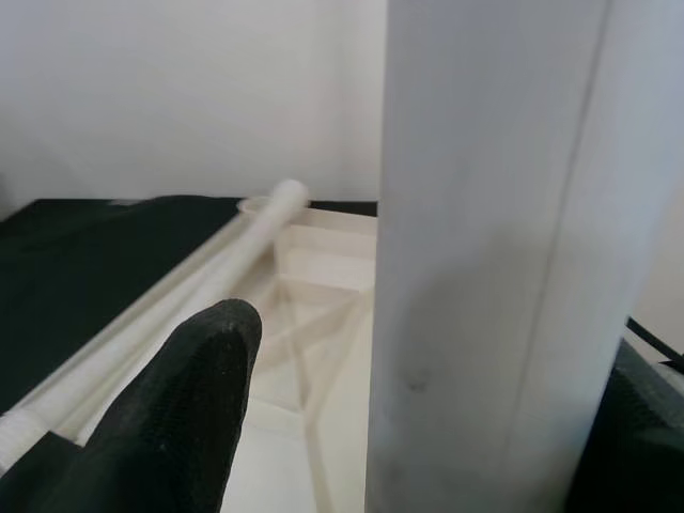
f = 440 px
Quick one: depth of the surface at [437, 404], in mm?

about 61 millimeters

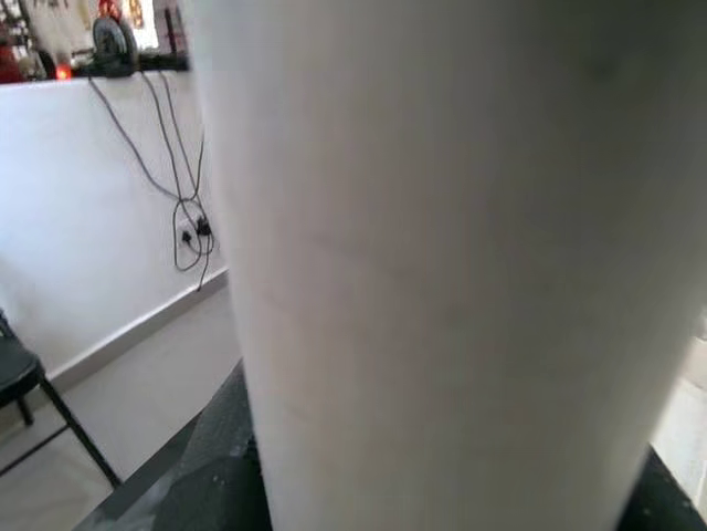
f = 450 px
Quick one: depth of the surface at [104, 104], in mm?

about 1170 millimeters

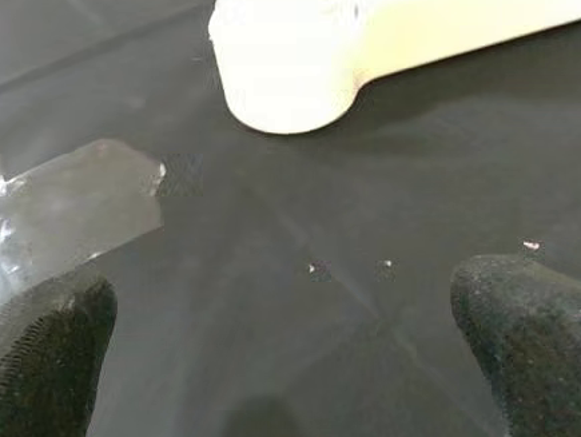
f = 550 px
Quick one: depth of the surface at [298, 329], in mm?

about 179 millimeters

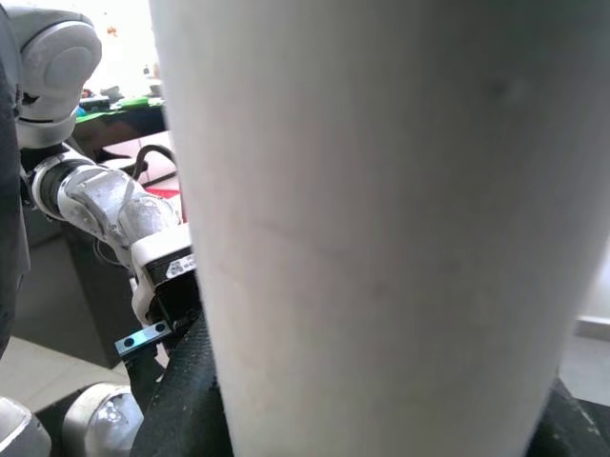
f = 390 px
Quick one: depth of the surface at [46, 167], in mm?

about 347 millimeters

